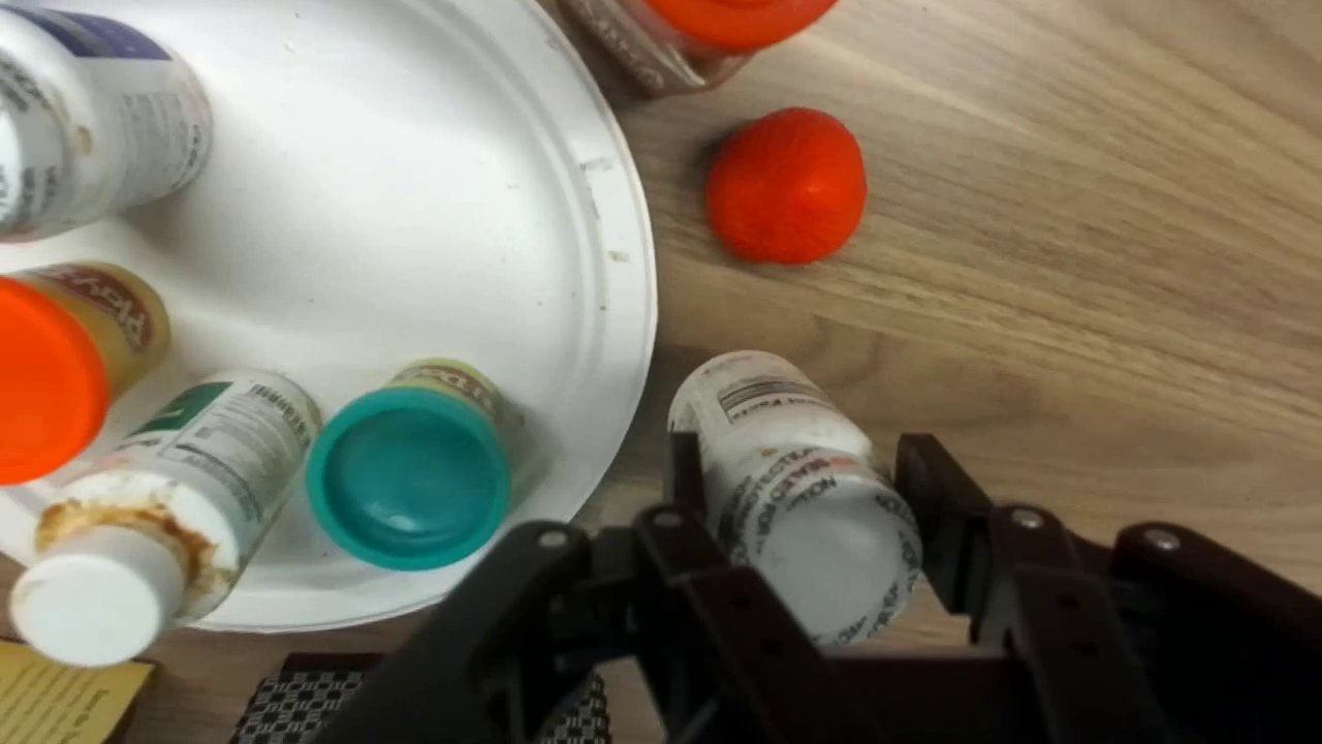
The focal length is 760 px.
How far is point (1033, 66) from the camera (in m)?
0.24
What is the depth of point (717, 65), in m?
0.15
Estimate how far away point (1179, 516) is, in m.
0.31
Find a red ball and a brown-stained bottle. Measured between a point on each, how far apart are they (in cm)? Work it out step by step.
Red ball: pixel (787, 188), depth ~ 19.6 cm
Brown-stained bottle: pixel (242, 435), depth ~ 19.6 cm
Gap in the image plane ~ 15.5 cm
Depth gap = 19.6 - 19.6 = 0.0 cm
Total distance = sqrt(gap in the image plane**2 + depth gap**2) = sqrt(15.5**2 + 0.0**2) = 15.5 cm
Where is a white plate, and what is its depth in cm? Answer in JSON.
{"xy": [444, 196], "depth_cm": 22.5}
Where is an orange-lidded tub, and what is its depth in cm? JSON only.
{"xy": [130, 321], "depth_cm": 20.3}
